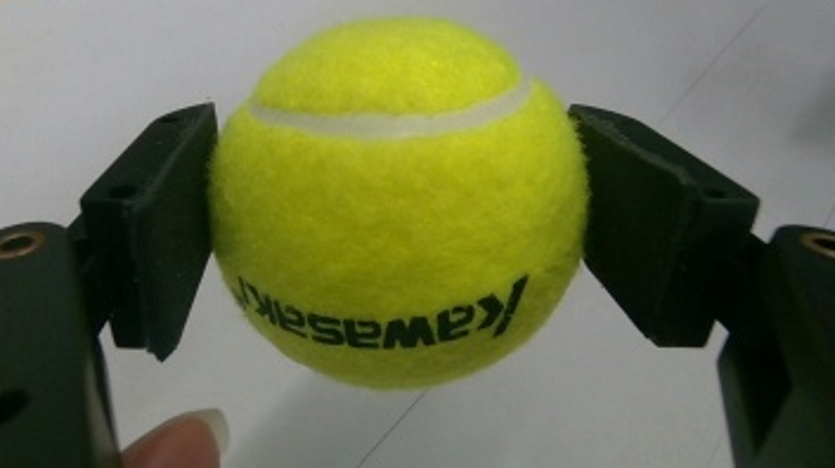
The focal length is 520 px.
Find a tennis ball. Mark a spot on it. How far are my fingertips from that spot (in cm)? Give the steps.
Where the fingertips would meet: pixel (379, 162), depth ≈ 10.8 cm
Tennis ball: pixel (396, 192), depth ≈ 7.8 cm
Ahead = object depth - fingertip depth = 7.8 - 10.8 = -3.0 cm
Right of the fingertips ≈ 0.1 cm
Down from the fingertips ≈ 0.6 cm
Total distance = sqrt(ahead^2 + right^2 + down^2) = sqrt((-3.0)^2 + 0.1^2 + 0.6^2) = 3.1 cm
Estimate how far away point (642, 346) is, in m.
0.21
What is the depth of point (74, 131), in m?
0.24
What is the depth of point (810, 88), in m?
0.33
